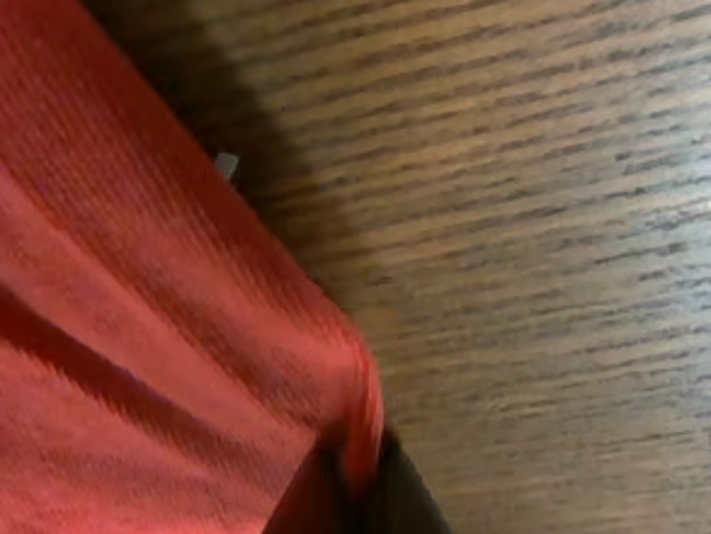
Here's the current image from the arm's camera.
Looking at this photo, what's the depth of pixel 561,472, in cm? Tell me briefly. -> About 9.6 cm from the camera.
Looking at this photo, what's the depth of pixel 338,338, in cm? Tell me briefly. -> About 8.5 cm from the camera.
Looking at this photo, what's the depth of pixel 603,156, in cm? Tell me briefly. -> About 7.4 cm from the camera.
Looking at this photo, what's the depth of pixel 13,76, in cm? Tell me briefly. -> About 7.1 cm from the camera.
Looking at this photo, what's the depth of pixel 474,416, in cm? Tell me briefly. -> About 9.2 cm from the camera.
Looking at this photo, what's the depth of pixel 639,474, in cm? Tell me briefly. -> About 9.5 cm from the camera.
